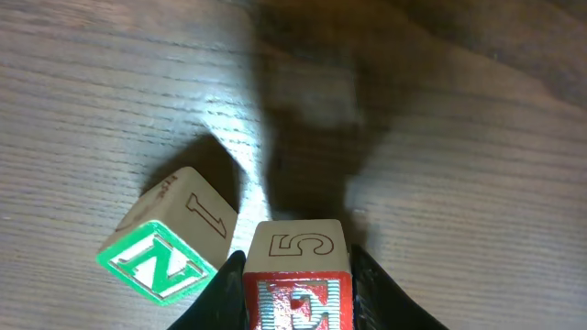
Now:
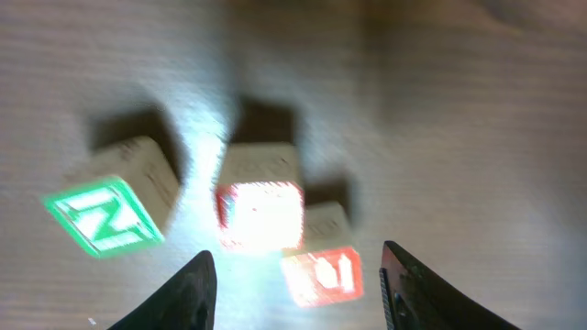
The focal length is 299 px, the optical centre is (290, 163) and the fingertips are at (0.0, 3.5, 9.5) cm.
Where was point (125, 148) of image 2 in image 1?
[165, 185]
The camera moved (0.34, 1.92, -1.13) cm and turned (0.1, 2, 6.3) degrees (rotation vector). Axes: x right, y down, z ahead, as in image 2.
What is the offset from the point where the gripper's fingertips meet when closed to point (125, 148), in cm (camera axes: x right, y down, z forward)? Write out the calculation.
Same point in image 1: (165, 185)
Lens distortion: small
With the camera's turn undone = (165, 185) rotated by (-0.1, -2, -6.3) degrees = (156, 200)
Disparity in y = 200 − 148 = 52 px
Pixels from centre = 200 − 163 = 37 px
Depth = (focal length × move down − pixels from centre × move ahead) ÷ disparity = (299 × 1.92 − 37 × (-1.13)) ÷ 52 = (574.08 − (-41.81)) ÷ 52 = 615.89 ÷ 52 = 11.8 cm
Right of the camera = (x − centre x) × depth ÷ focal length = (125 − 290) × 11.8 ÷ 299 = -6.5 cm
Down from the camera = (y − centre y) × depth ÷ focal length = (148 − 163) × 11.8 ÷ 299 = -0.6 cm
From the fingertips = (right, down, depth) − fingertips = (-6.5, -0.6, 11.8) − (0.0, 3.5, 9.5) = (-6.5, -4.1, 2.3) cm
Would the fingertips close on that exact spot? no
